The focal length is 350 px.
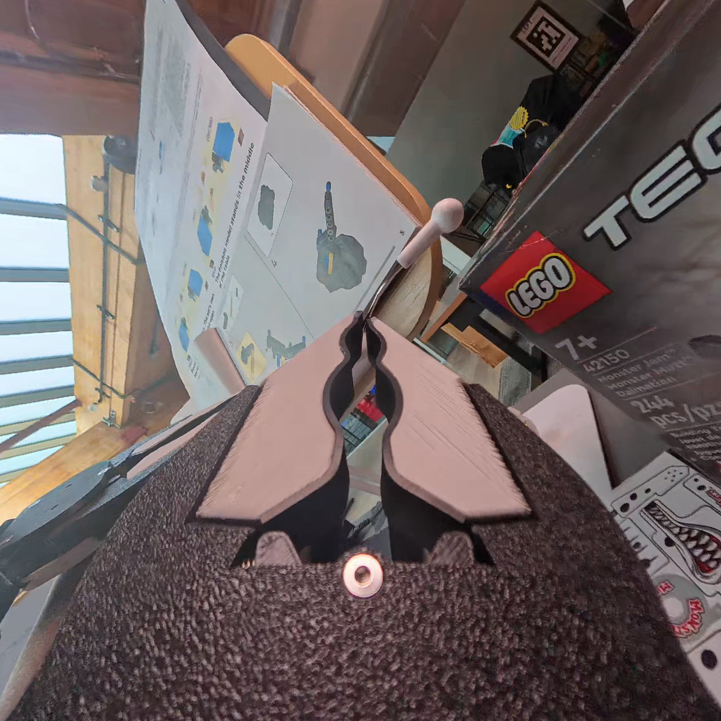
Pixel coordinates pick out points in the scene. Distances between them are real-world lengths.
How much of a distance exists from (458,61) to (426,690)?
3.758 meters

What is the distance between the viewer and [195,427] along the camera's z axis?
0.219 meters

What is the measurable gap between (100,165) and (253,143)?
3812 millimetres

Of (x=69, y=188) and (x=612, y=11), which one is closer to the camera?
(x=612, y=11)

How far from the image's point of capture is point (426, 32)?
2.788 m

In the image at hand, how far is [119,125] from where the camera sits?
212.0cm

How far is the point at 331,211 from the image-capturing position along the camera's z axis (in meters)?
0.179

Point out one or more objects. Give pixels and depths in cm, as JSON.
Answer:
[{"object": "wooden book stand", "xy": [334, 118], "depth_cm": 17.4}, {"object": "black Lego box", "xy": [625, 252], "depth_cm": 9.5}]

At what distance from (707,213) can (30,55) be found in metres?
2.868

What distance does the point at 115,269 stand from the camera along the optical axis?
3.645m

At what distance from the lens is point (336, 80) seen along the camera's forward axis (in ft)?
9.881

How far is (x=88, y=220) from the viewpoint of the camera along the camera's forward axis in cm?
341.5

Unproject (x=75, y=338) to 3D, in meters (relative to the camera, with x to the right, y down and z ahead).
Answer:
(-3.746, -0.297, 4.651)

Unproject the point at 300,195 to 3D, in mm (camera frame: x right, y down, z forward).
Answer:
(-33, -93, 193)

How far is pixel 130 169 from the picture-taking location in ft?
8.099

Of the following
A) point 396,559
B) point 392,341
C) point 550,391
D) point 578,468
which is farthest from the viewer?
point 396,559

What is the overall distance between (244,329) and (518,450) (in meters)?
0.231

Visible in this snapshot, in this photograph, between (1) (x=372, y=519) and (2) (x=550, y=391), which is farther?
(1) (x=372, y=519)
